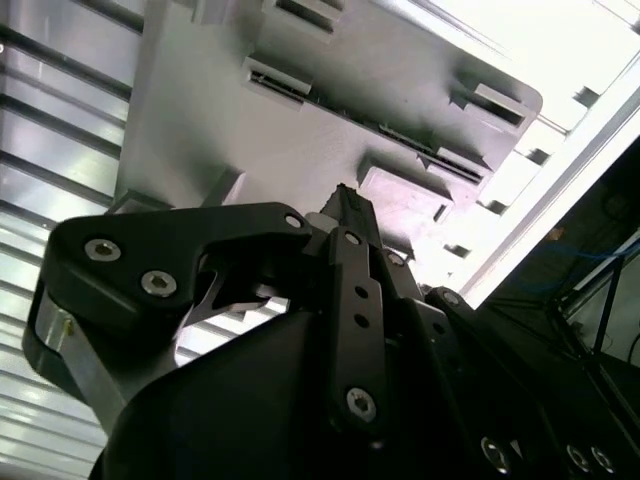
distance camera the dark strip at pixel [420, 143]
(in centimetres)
around 22 centimetres
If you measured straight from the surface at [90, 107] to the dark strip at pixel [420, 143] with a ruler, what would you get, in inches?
around 8 inches
